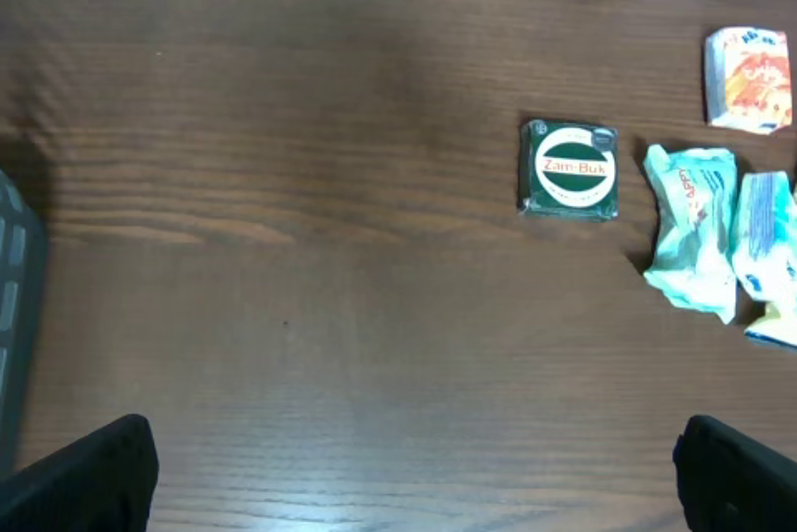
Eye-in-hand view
Compared with the jaws, is the dark green ointment box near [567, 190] on the left or the right?
=> right
Given the gripper's current pointing direction, how far ahead of the fingertips is the dark green ointment box? Report lengths in m. Number only.
=> 0.277
What translation, sideways and vertical only, points the jaws at the orange-and-white packet? Report lengths in m.
=> 0.247 to the right, 0.031 up
